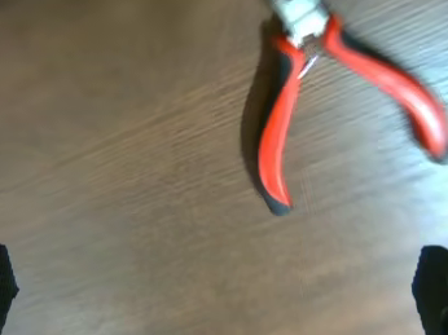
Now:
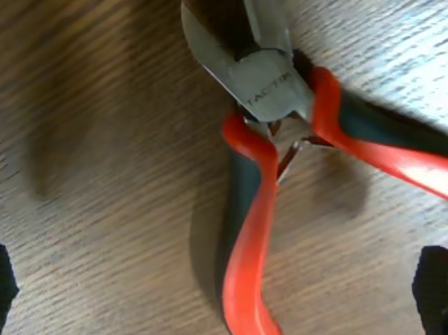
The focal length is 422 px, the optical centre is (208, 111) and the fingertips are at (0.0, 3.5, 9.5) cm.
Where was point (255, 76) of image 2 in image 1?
[298, 8]
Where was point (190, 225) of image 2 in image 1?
[243, 108]
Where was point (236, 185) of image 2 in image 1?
[278, 71]
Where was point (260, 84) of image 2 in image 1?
[300, 13]
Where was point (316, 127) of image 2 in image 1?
[326, 42]
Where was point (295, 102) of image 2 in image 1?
[318, 27]
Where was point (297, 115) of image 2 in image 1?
[317, 36]
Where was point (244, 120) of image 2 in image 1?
[286, 38]
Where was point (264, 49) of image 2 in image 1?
out of view
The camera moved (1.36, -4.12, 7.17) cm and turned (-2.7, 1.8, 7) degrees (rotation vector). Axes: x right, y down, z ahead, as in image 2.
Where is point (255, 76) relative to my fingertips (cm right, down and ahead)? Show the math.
In image 1: (298, 8)
Lens distortion: small
Corrected for the turn = (298, 8) rotated by (2.7, -1.8, -7) degrees = (271, -22)
Parallax in y = -22 − 76 = -98 px
Pixels from centre = -22 − 111 = -133 px
Depth = (focal length × move down − pixels from centre × move ahead) / parallax = (422 × (-4.12) − (-133) × 7.17) / (-98) = (-1738.64 − (-953.61)) / (-98) = -785.03 / (-98) = 8.0 cm
Right of the camera = (x − centre x) × depth / focal length = (255 − 208) × 8.0 / 422 = 0.9 cm
Down from the camera = (y − centre y) × depth / focal length = (76 − 111) × 8.0 / 422 = -0.7 cm
Offset = (right, down, depth) − fingertips = (0.9, -0.7, 8.0) − (0.0, 3.5, 9.5) = (0.9, -4.2, -1.5) cm
Would closing now pinch that exact spot? no
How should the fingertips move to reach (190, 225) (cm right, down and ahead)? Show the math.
In image 1: (243, 108)
Lens distortion: small
Corrected for the turn = (243, 108) rotated by (2.7, -1.8, -7) degrees = (228, 85)
Parallax in y = 85 − 225 = -140 px
Pixels from centre = 85 − 111 = -26 px
Depth = (focal length × move down − pixels from centre × move ahead) / parallax = (422 × (-4.12) − (-26) × 7.17) / (-140) = (-1738.64 − (-186.42)) / (-140) = -1552.22 / (-140) = 11.1 cm
Right of the camera = (x − centre x) × depth / focal length = (190 − 208) × 11.1 / 422 = -0.5 cm
Down from the camera = (y − centre y) × depth / focal length = (225 − 111) × 11.1 / 422 = 3.0 cm
Offset = (right, down, depth) − fingertips = (-0.5, 3.0, 11.1) − (0.0, 3.5, 9.5) = (-0.5, -0.5, 1.6) cm
Would closing now pinch that exact spot? no
